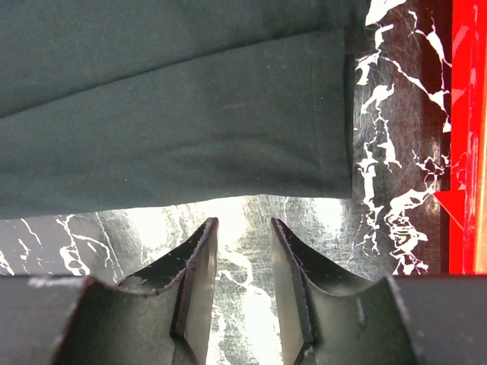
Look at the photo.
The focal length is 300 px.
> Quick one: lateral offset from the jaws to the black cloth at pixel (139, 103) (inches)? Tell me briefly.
I'd say 3.1in to the left.
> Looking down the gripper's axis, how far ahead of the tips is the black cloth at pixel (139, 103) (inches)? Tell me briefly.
Around 4.3in to go.
